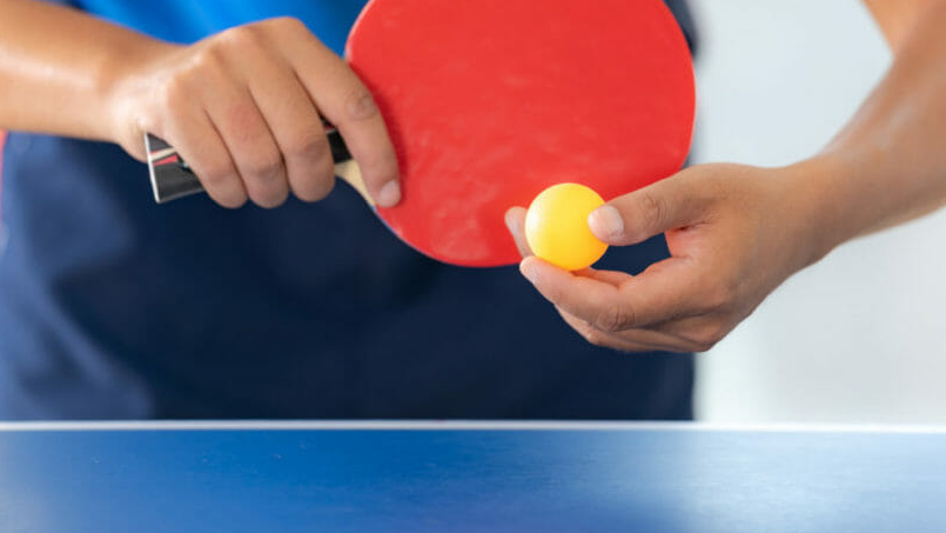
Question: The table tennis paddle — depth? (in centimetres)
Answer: The table tennis paddle sits about 99.2cm away.

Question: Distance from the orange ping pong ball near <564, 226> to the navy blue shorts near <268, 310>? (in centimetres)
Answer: About 31.7cm apart.

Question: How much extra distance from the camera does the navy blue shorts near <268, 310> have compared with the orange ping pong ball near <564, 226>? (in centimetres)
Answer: About 26.8cm.

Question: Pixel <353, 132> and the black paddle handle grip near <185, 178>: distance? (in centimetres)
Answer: Roughly 7.8cm.

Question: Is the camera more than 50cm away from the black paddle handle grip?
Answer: yes

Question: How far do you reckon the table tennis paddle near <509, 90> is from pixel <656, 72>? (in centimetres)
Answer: Around 7.1cm, point to point.

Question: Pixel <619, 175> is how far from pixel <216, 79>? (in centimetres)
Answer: I get 20.7cm.

